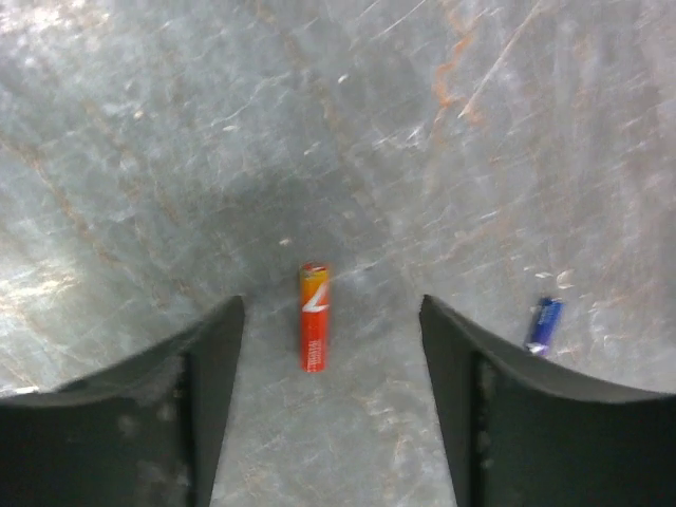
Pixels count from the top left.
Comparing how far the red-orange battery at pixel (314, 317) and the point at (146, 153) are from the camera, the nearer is the point at (146, 153).
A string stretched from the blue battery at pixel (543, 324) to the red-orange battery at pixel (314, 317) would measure 0.137 m.
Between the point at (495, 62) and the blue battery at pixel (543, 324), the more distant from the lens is the blue battery at pixel (543, 324).
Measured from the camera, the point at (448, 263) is 0.192 m away.
